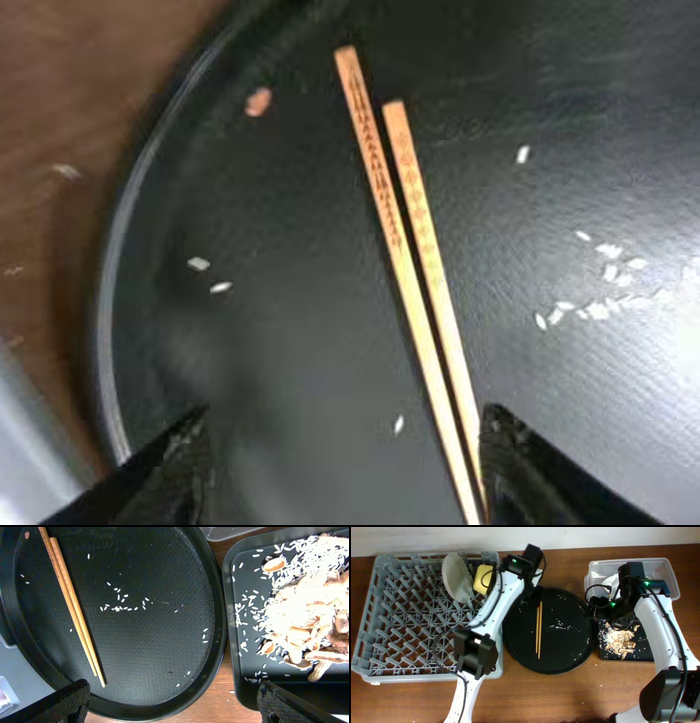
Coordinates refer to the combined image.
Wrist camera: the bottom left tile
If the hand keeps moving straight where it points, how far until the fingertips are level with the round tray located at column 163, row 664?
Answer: Looking down the gripper's axis, the fingertips are behind the round tray located at column 163, row 664 by 5.6 in.
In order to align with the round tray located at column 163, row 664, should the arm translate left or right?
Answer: For alignment with the round tray located at column 163, row 664, the direction of travel is left.
